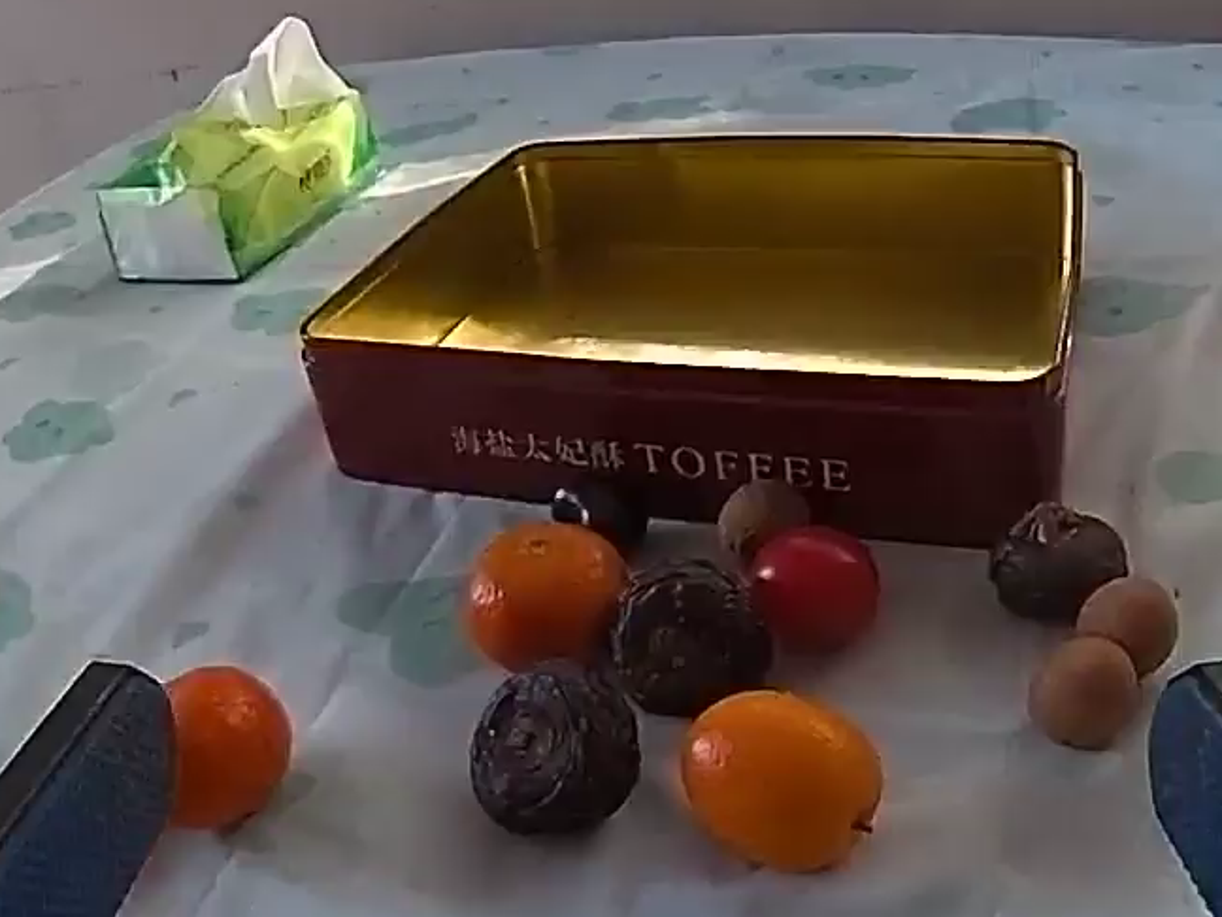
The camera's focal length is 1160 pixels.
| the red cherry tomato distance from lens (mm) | 271 |
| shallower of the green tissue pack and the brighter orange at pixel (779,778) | brighter orange |
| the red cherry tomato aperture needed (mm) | 30 |
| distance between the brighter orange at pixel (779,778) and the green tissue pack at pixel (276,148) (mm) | 464 |
